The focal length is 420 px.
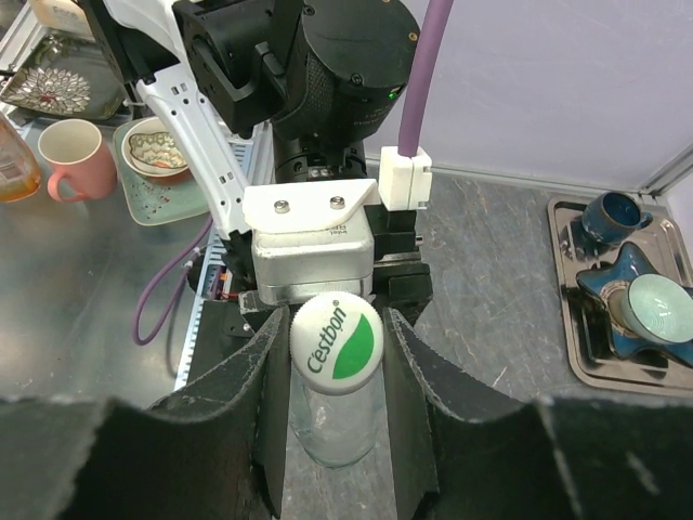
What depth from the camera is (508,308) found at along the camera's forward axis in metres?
0.675

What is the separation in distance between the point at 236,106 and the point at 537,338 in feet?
1.930

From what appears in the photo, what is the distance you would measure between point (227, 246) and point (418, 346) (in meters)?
0.455

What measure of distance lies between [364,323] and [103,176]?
2.093 ft

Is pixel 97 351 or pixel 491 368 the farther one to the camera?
pixel 491 368

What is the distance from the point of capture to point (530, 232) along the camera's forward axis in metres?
0.748

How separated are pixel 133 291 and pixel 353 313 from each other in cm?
57.1

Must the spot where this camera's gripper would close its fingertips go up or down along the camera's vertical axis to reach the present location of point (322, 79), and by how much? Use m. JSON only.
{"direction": "up", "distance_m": 0.097}

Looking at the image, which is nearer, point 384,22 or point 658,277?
point 384,22

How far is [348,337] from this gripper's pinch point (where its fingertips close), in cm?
1.9

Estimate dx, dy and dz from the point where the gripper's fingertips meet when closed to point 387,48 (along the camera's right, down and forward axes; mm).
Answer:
(20, -112, 33)

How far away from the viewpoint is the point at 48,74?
29.75 inches

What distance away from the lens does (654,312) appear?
2.130 ft

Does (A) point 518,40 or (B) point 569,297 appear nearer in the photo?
(A) point 518,40

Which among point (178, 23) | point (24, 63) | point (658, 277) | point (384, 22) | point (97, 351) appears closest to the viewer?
point (384, 22)

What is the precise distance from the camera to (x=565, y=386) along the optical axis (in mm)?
628

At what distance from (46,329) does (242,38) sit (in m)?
0.530

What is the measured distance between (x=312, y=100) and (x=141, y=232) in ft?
1.812

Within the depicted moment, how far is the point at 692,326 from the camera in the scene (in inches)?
24.60

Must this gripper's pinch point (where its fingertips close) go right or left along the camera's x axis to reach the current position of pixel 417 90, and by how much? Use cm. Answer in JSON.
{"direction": "right", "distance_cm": 2.5}

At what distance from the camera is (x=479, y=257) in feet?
2.334

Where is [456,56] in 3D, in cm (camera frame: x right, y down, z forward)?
(17.2, -31.2, 64.5)

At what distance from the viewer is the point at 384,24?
184 millimetres

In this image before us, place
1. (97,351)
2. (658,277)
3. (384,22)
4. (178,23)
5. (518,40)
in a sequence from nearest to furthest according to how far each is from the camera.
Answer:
(384,22) → (178,23) → (97,351) → (518,40) → (658,277)

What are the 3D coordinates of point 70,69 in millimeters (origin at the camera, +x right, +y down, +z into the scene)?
(-502, -350, 768)

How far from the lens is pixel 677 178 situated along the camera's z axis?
32.21 inches

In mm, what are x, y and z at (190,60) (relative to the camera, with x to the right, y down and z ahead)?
(-96, -125, 262)
